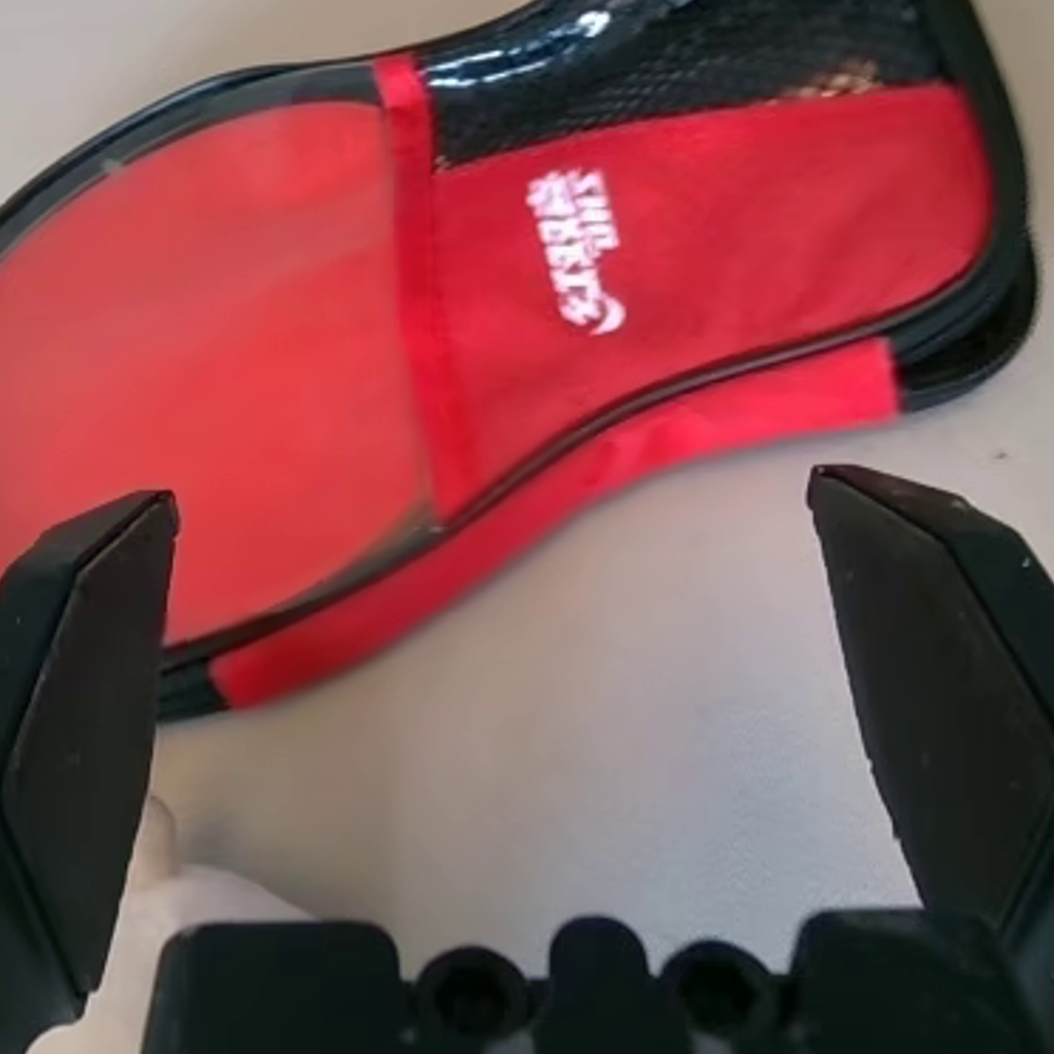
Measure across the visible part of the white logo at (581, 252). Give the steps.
Actual size: about 1.5 cm
Edge pixels: (548, 261), (619, 243)
Size in the image = sqrt((619 - 548)^2 + (261 - 243)^2) = 73 px
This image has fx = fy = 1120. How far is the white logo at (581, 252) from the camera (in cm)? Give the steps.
Distance = focal length * actual size / size in the image = 1120 * 1.5 / 73 = 23.0 cm
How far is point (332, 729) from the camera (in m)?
0.23
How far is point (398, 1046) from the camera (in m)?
0.06
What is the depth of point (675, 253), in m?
0.23
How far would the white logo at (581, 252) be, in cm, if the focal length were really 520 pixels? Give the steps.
Distance = focal length * actual size / size in the image = 520 * 1.5 / 73 = 10.7 cm
